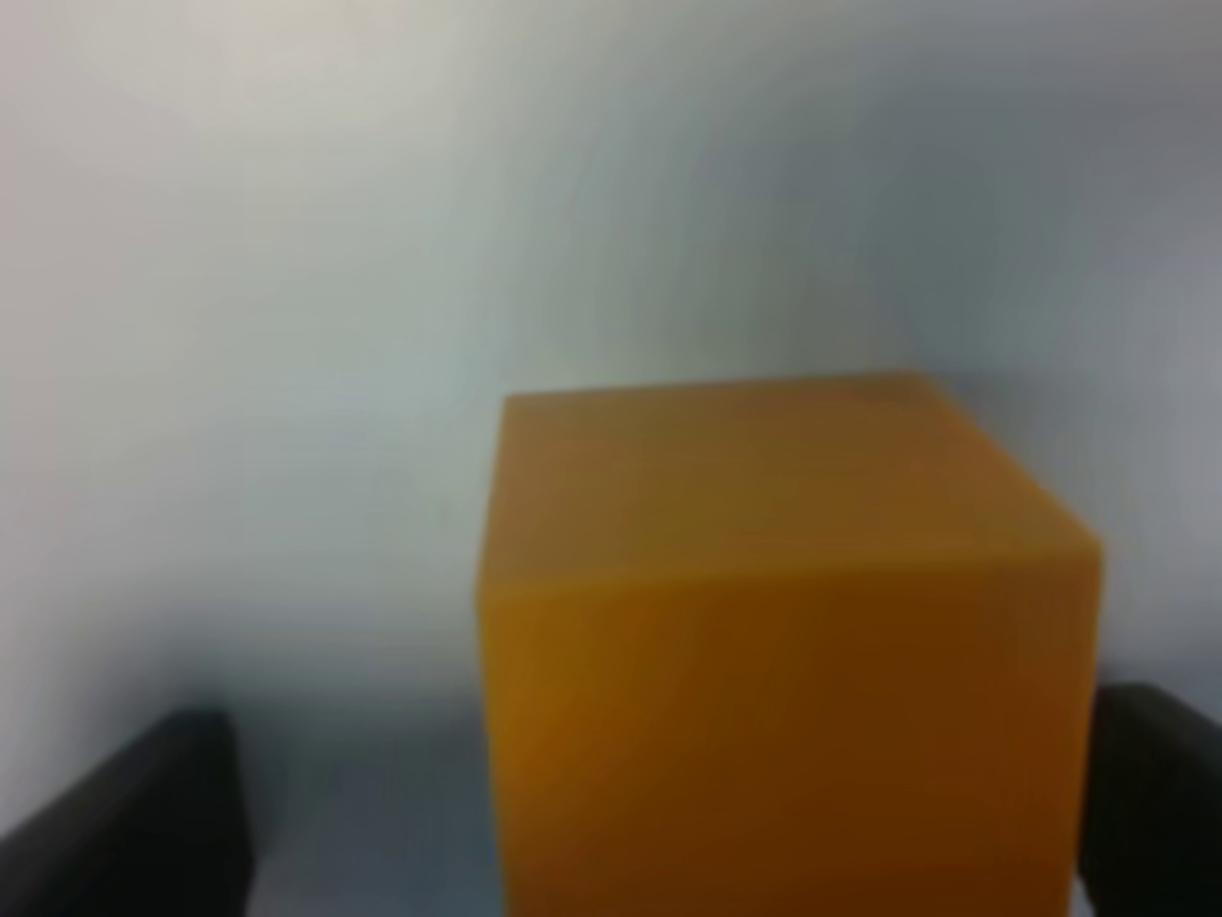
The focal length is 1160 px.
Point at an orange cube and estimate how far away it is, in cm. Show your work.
Location: (783, 650)
Edges: (482, 645), (1096, 645)
Span in pixels = 1096 - 482 = 614 px
Actual span ≈ 4.6 cm
Depth = focal length · actual span / span in pixels = 1160 · 4.6 / 614 = 8.7 cm
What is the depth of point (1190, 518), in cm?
13.9
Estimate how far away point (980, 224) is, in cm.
12.4
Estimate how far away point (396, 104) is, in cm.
11.4
